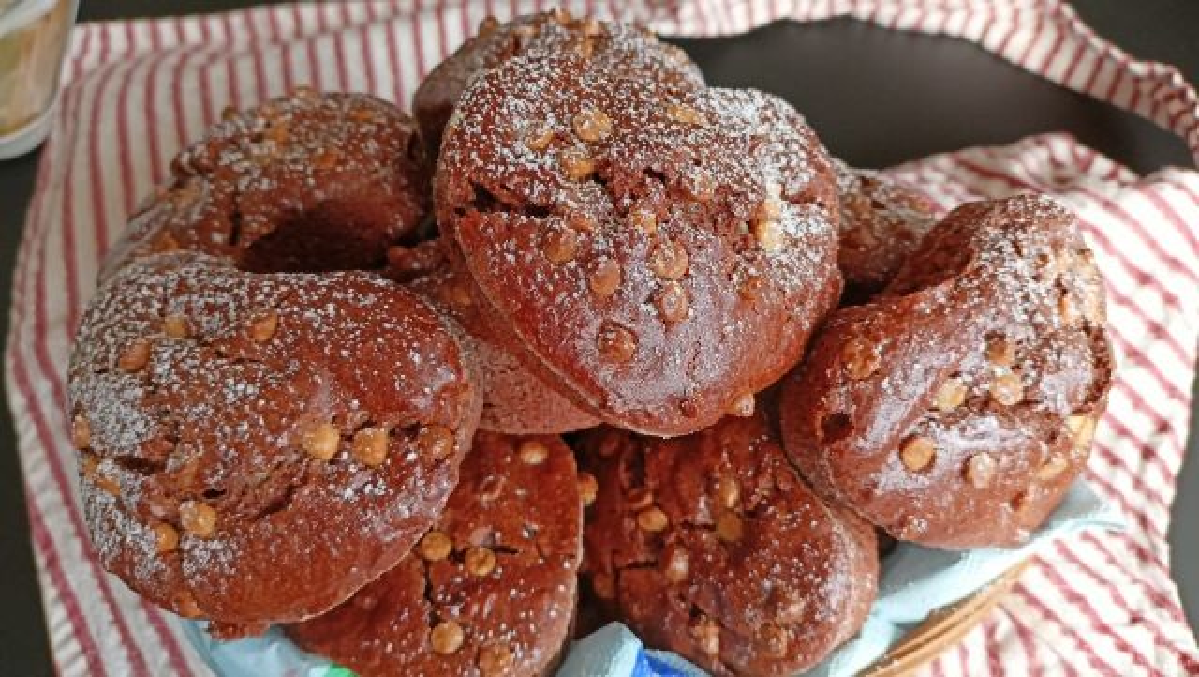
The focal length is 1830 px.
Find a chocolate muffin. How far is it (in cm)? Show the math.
Position in the image: (261, 432)
Opposite edges: (77, 443), (474, 421)
Span in pixels = sqrt((474 - 77)^2 + (443 - 421)^2) = 398 px
True span ≈ 8.0 cm
Depth = focal length * true span / span in pixels = 1830 * 8.0 / 398 = 36.8 cm
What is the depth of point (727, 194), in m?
0.38
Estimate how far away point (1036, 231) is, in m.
0.40
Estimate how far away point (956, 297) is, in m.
0.39
